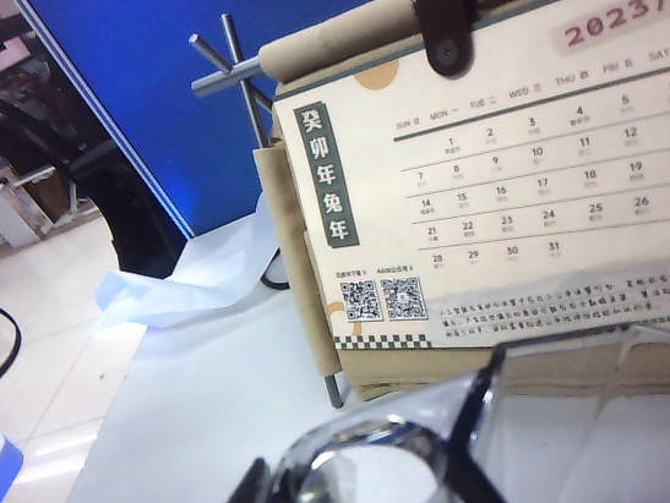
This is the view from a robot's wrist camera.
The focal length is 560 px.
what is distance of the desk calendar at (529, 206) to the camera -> 19.0 centimetres
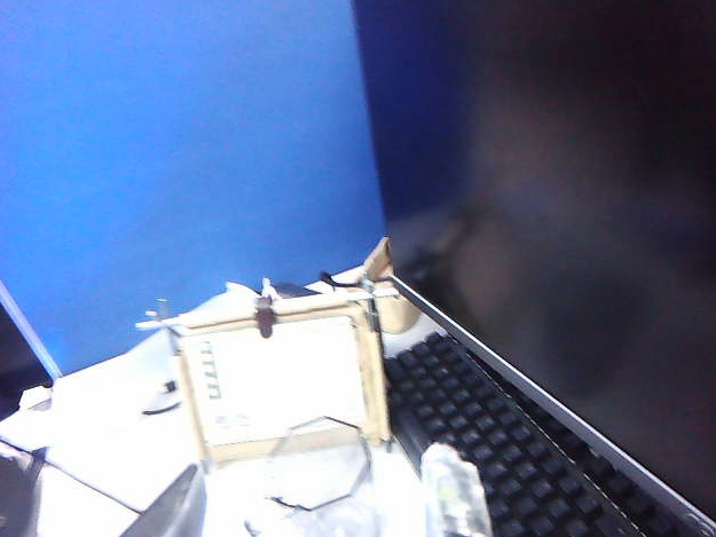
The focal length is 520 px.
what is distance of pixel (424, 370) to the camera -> 55.5 centimetres
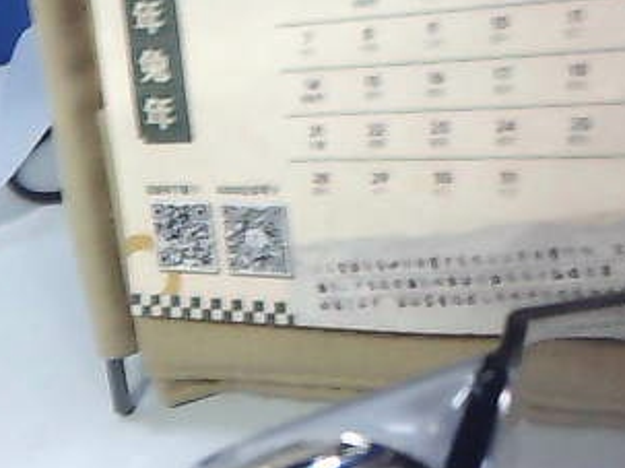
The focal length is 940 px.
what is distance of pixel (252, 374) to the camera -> 24.8 centimetres
